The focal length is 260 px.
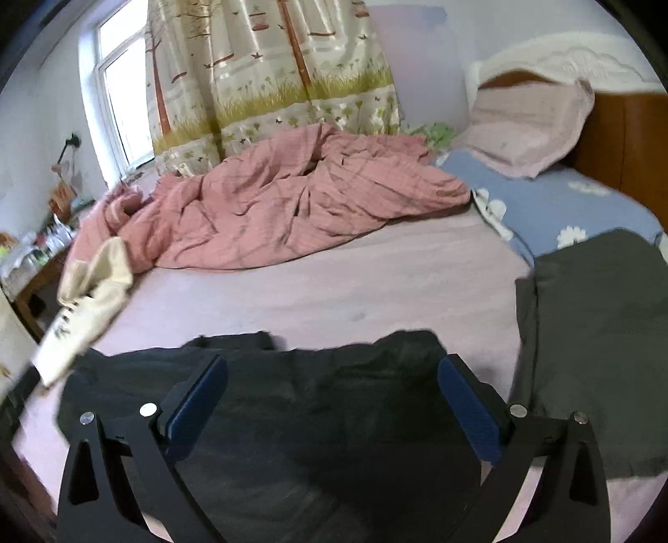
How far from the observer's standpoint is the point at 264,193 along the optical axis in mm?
590

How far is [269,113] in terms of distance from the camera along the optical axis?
0.885m

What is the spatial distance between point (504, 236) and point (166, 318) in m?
0.679

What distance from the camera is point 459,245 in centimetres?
41.2

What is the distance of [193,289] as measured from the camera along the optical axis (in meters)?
0.503

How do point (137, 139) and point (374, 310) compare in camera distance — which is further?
point (137, 139)

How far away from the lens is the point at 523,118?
17.81 inches

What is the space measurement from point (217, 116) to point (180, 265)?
79.4 centimetres

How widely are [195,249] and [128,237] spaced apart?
0.271m

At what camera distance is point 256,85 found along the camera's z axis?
79.8 centimetres

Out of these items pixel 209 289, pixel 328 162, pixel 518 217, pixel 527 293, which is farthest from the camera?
pixel 328 162

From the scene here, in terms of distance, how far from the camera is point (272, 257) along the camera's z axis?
0.481 m

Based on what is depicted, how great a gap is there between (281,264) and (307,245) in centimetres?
6.4

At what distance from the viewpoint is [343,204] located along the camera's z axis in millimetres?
488

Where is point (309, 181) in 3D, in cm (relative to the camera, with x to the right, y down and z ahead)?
(-5.3, -23.5, 57.1)

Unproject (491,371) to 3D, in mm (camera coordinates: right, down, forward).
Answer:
(172, 98, 226)

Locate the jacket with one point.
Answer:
(313, 439)

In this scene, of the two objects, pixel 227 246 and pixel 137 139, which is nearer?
pixel 227 246
